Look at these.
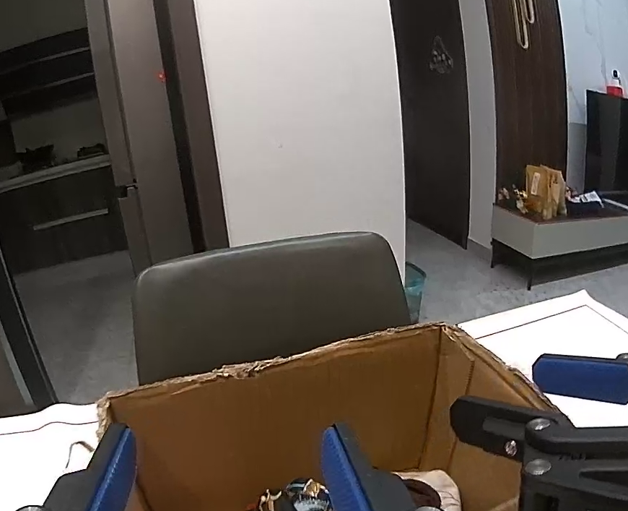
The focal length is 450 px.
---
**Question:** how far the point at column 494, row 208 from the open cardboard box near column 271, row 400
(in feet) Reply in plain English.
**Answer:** About 8.1 feet, straight-line.

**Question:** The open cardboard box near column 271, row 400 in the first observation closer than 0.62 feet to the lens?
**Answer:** No

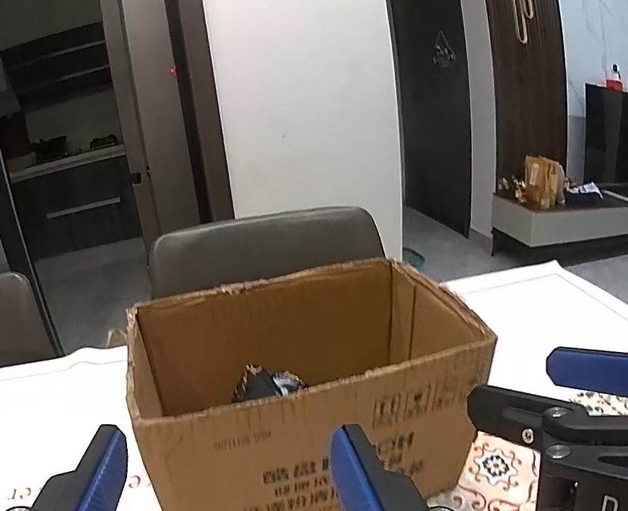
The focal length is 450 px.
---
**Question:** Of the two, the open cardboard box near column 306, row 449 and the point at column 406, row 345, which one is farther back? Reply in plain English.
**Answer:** The point at column 406, row 345, by depth.

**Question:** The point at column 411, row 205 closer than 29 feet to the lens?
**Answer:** Yes

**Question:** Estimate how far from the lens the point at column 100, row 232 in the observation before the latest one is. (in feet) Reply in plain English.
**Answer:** Maybe 9.5 feet.

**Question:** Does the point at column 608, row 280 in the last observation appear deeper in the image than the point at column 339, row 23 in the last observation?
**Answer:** Yes

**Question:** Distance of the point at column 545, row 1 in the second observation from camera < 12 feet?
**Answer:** Yes

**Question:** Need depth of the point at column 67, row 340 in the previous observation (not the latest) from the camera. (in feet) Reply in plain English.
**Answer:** 6.3 feet or so.

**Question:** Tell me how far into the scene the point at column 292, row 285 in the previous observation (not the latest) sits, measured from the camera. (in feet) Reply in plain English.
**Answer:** 1.9 feet, roughly.

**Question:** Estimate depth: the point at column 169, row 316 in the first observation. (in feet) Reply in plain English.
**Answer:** I'd estimate 1.7 feet.

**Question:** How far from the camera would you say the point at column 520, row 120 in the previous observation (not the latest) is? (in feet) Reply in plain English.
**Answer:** Roughly 7.8 feet.

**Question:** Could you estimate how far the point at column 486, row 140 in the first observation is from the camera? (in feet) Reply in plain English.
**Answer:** I'd estimate 8.2 feet.

